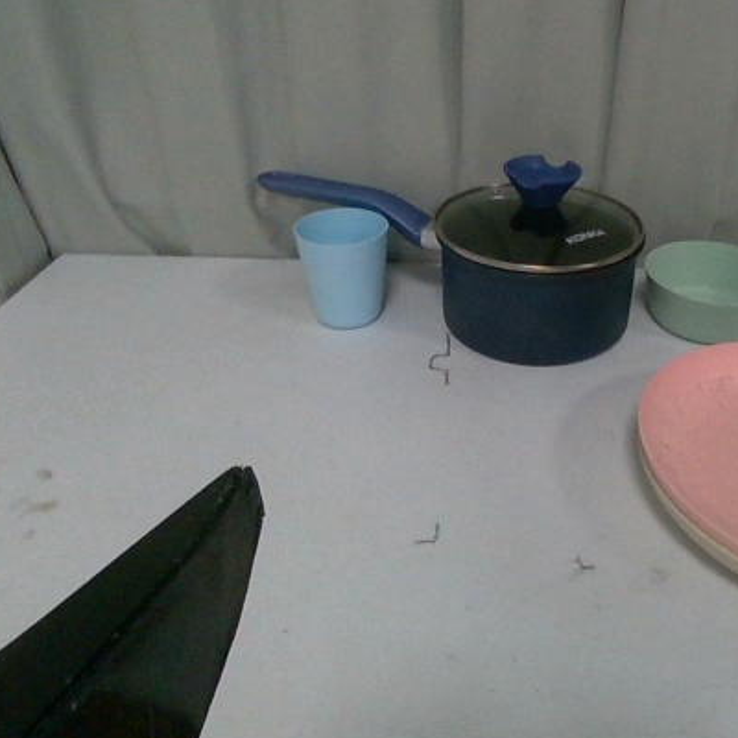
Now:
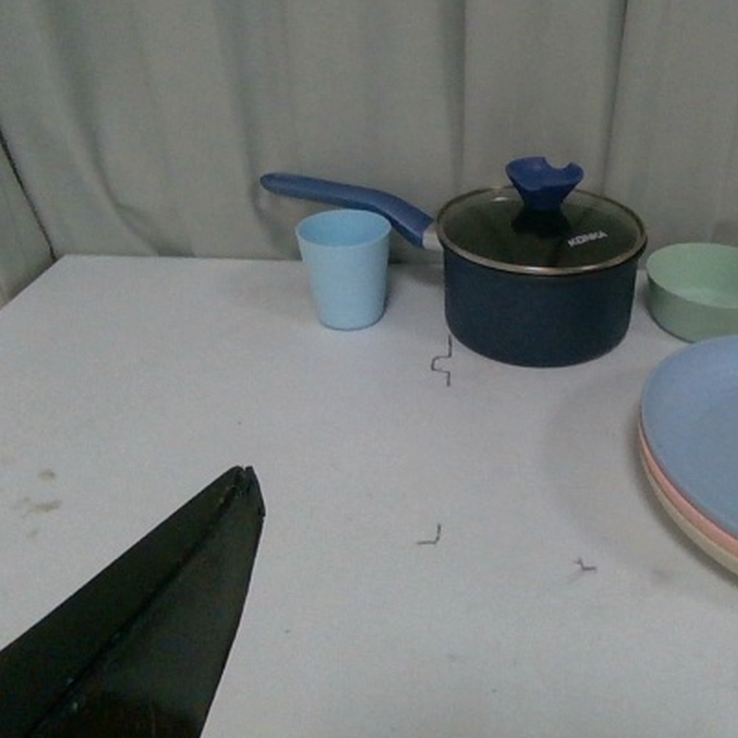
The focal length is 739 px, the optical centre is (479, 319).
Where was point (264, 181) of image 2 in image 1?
[262, 180]
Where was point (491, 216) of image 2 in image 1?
[489, 214]
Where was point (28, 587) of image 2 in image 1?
[26, 588]
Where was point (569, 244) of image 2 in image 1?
[567, 242]
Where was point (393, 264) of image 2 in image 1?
[391, 263]
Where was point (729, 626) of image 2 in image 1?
[728, 624]
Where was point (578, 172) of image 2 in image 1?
[576, 170]
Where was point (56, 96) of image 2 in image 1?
[53, 96]
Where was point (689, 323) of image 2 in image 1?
[687, 321]
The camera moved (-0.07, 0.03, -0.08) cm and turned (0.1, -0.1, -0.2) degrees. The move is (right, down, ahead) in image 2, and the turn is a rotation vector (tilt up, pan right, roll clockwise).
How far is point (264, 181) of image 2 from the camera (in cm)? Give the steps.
In image 1: (262, 180)
Lens distortion: small
Without the rotation = (262, 180) rotated by (-0.1, 0.1, 0.2) degrees = (264, 181)
Disparity in x = 264 − 264 = 0 px, too small to triangulate
Depth by eye ≈ 65.9 cm
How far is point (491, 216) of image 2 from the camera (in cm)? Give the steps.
In image 1: (489, 214)
Lens distortion: small
Without the rotation = (489, 214) rotated by (-0.1, 0.1, 0.2) degrees = (491, 215)
Disparity in y = 215 − 216 = -1 px, too small to triangulate
Depth by eye ≈ 59.7 cm
